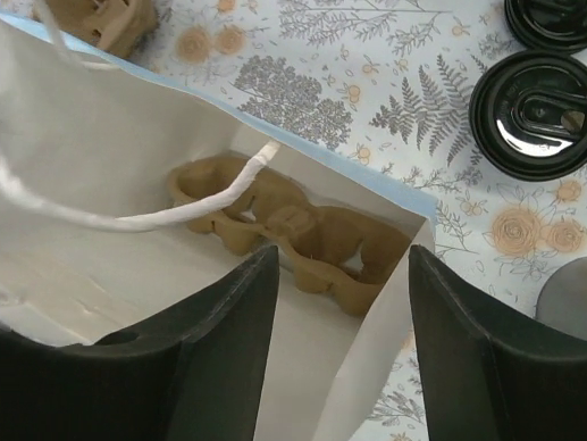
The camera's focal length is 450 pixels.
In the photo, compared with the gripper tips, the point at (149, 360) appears lower.
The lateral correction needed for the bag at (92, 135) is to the left.
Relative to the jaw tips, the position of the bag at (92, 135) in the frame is higher.
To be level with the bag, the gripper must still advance 12.6cm.
